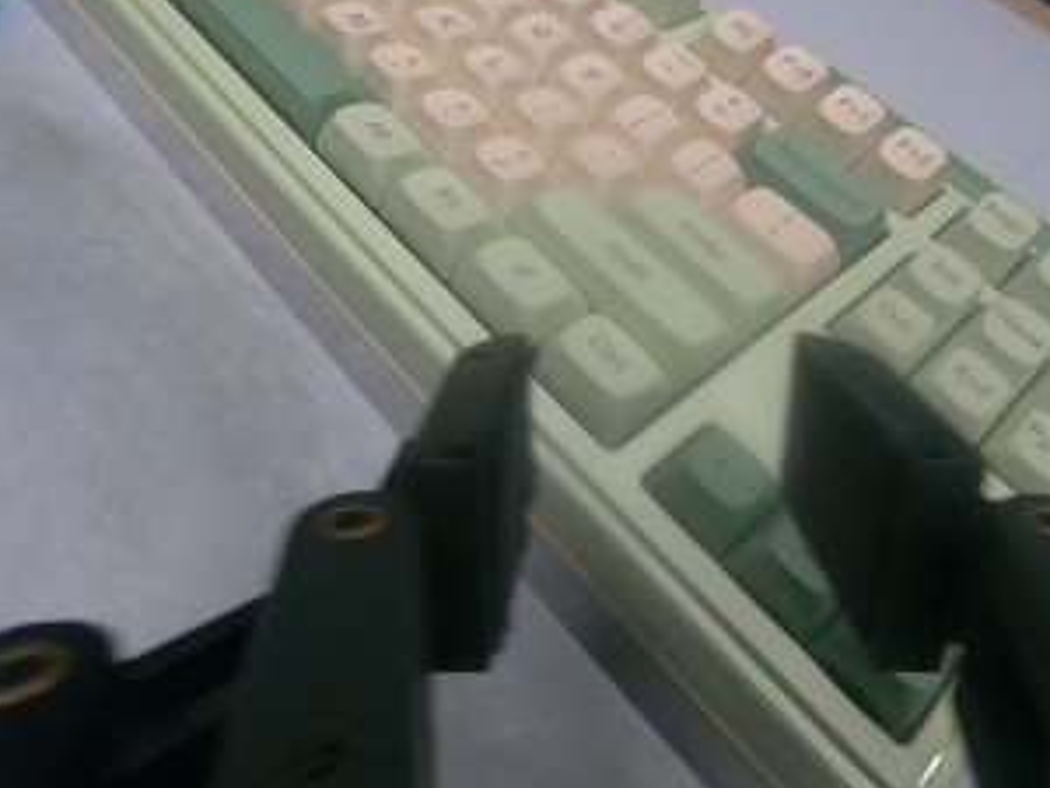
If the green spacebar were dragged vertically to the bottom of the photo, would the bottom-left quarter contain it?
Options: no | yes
yes

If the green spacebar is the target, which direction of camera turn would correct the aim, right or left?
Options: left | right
left

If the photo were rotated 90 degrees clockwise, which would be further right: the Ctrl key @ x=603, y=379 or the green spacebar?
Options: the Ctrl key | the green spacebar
the green spacebar

